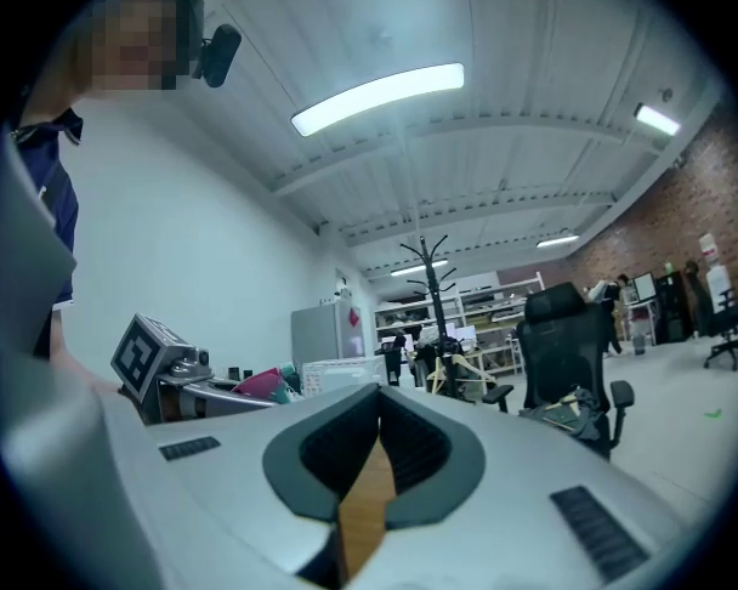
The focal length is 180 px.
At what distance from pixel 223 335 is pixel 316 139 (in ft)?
5.938

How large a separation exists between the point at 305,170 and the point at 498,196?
261.0cm

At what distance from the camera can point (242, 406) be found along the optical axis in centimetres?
12.9

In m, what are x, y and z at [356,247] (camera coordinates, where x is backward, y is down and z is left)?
(-3.026, -0.810, 0.218)

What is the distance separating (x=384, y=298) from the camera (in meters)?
4.950

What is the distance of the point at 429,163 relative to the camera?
1.698 metres

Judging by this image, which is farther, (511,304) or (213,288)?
(511,304)

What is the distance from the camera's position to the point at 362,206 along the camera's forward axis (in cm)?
235.1

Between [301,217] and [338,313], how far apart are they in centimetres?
145.5

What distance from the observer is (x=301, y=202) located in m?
2.121

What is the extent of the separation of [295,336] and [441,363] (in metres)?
1.305

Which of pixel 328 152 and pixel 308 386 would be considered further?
pixel 328 152

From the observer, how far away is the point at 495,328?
309.7 centimetres

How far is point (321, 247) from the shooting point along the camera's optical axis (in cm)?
247.9

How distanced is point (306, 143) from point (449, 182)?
1.710 m

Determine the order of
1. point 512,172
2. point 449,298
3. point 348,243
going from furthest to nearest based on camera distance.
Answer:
point 449,298
point 348,243
point 512,172

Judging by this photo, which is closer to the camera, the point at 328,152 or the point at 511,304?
the point at 328,152

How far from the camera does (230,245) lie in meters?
1.197

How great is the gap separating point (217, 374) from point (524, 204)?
4.112 metres

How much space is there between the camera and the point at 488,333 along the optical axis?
3.263 metres

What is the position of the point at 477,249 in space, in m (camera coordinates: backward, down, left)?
(-3.619, -1.011, -2.405)

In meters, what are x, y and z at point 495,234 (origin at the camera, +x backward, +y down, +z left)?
(-3.165, -1.228, -2.582)

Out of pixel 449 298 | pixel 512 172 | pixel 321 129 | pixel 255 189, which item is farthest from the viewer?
pixel 449 298
